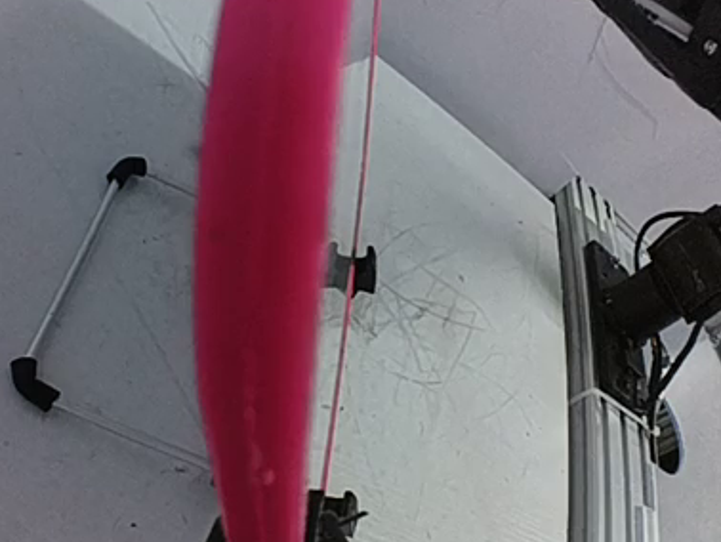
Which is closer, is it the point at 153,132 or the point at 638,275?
the point at 153,132

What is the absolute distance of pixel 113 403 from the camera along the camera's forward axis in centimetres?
27.8

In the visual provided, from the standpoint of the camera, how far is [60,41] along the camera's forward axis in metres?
0.370

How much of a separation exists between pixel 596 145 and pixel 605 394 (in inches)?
11.88

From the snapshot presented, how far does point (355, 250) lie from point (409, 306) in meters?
0.054

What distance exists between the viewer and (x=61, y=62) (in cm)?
36.4

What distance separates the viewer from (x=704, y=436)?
654 mm

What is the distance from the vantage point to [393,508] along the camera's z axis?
0.348 meters

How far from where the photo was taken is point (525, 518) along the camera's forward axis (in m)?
0.411

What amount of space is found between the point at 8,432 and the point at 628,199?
0.698 meters

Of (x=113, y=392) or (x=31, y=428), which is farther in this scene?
(x=113, y=392)

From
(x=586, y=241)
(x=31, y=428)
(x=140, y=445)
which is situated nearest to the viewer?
(x=31, y=428)

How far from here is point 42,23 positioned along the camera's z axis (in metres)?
0.368

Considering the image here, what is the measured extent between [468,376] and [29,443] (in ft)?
0.977

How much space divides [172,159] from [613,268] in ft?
1.546

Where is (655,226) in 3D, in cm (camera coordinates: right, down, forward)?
(36.6, -4.8, 75.1)

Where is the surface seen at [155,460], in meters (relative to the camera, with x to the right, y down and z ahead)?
(-0.091, 0.088, 0.278)

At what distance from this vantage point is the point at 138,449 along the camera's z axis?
0.275 meters

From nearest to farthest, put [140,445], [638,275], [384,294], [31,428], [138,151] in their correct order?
[31,428], [140,445], [138,151], [384,294], [638,275]

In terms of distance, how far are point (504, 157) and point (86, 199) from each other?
20.20 inches

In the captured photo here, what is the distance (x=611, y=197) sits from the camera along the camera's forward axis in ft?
2.417

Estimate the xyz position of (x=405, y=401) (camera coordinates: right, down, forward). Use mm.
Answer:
(28, 81, 398)

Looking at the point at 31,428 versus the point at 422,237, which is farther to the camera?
the point at 422,237
